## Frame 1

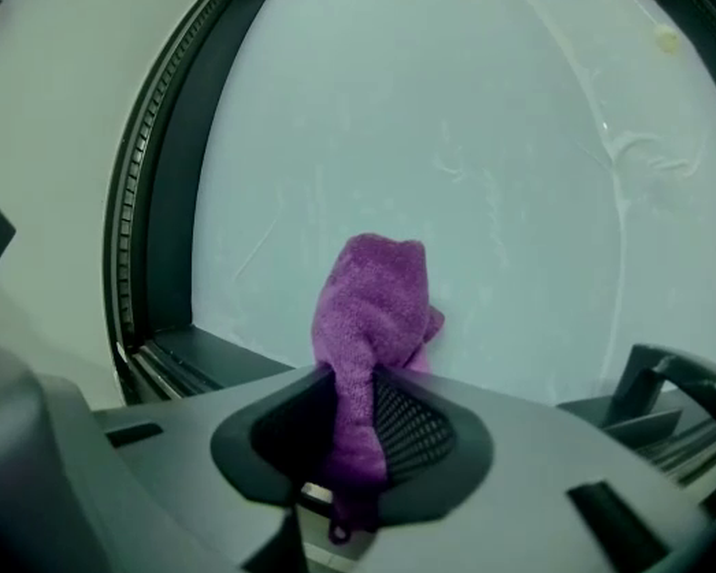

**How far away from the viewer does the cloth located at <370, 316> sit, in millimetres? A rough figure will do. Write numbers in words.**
One hundred seven millimetres.

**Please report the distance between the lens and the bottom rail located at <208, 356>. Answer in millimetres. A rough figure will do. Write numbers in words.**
One hundred sixty-three millimetres.

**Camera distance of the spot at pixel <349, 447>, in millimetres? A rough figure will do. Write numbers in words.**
One hundred five millimetres.

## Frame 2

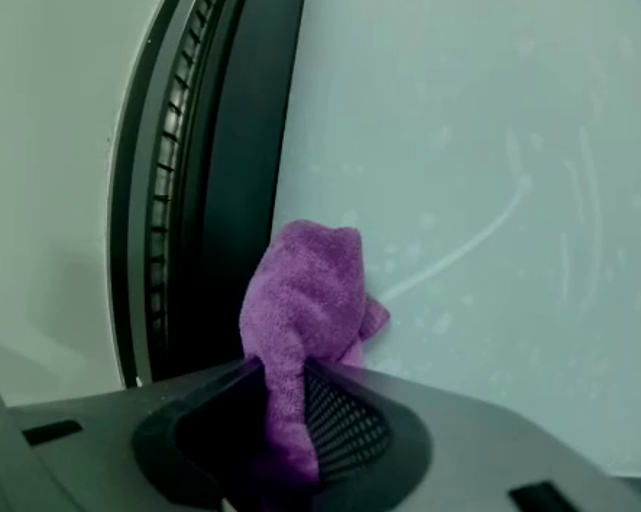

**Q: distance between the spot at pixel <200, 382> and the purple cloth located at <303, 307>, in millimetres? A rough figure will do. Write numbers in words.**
Fifty-seven millimetres.

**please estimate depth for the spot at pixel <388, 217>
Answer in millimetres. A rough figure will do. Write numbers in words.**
One hundred fourteen millimetres.

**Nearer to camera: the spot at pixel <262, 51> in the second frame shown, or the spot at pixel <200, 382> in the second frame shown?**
The spot at pixel <200, 382> in the second frame shown.

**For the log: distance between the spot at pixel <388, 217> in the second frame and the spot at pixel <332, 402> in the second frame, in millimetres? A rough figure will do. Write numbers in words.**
Ninety-two millimetres.

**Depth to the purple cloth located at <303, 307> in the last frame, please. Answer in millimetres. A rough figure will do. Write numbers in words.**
One hundred six millimetres.

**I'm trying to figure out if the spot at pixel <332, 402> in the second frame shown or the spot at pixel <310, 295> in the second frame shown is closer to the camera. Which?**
The spot at pixel <332, 402> in the second frame shown.

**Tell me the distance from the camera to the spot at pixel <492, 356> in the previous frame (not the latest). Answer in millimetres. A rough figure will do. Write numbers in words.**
One hundred nineteen millimetres.

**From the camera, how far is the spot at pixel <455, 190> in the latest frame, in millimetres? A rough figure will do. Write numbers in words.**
Ninety-eight millimetres.

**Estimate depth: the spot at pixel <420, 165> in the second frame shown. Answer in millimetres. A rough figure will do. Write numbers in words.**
One hundred four millimetres.

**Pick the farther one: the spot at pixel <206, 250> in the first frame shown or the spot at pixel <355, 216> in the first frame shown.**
The spot at pixel <206, 250> in the first frame shown.

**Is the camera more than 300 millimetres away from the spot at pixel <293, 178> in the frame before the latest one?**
Nope.

